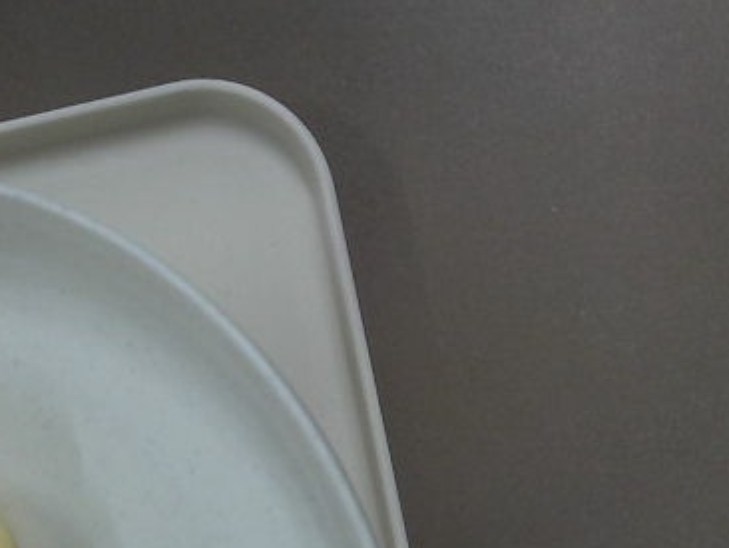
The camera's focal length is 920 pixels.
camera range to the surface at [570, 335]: 9.2 in
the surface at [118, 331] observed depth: 7.4 in
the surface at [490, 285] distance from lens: 9.3 in
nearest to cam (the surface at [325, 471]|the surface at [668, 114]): the surface at [325, 471]
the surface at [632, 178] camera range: 9.2 in
